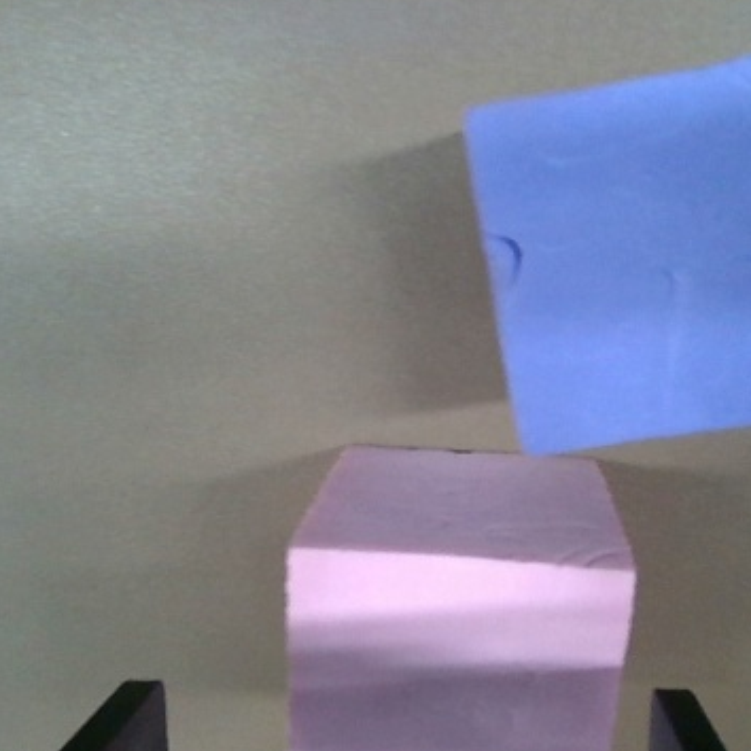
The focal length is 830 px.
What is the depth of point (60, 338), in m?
0.20
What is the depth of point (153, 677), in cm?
22.2
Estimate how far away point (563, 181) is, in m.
0.13
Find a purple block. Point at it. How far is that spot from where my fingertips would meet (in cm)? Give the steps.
Where the fingertips would meet: pixel (409, 729), depth ≈ 16.4 cm
Purple block: pixel (461, 580), depth ≈ 14.3 cm
Forward = object depth − fingertip depth = 14.3 − 16.4 = -2.1 cm
Right of the fingertips ≈ 1.0 cm
Down from the fingertips ≈ -3.4 cm
Straight-line distance = √(forward² + right² + down²) = √((-2.1)² + 1.0² + (-3.4)²) = 4.1 cm
